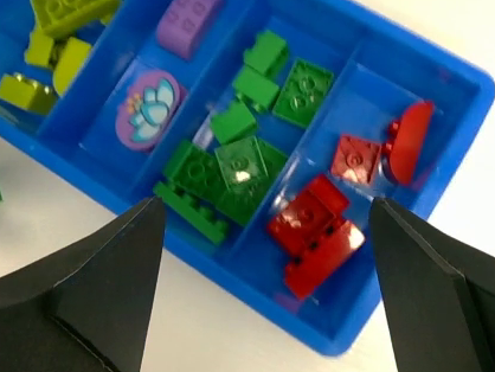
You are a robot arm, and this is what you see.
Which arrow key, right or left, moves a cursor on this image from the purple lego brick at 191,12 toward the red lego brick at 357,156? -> Right
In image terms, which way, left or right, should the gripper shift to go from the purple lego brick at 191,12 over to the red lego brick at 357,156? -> Right
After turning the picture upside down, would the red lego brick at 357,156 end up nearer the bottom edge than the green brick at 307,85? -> No
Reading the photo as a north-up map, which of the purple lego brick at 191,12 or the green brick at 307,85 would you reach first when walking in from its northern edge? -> The purple lego brick
